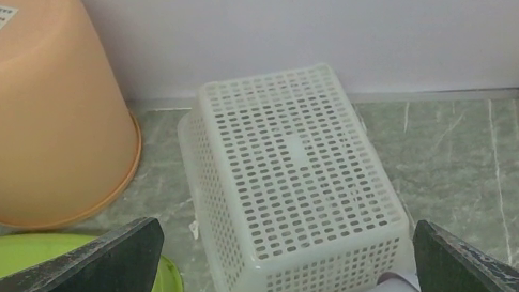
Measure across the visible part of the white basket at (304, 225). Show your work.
True size ≈ 25.2 cm
Edges: (197, 218), (381, 166)
Apparent size = √((381 − 197)² + (218 − 166)²) = 191 px
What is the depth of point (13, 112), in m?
0.449
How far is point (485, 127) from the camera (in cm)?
76.3
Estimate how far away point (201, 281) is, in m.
0.577
